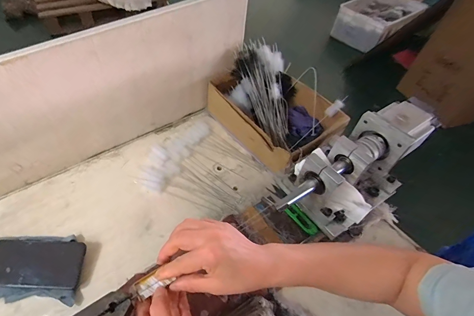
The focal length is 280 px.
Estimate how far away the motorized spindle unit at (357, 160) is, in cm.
50.1
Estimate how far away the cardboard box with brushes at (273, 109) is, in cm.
66.1
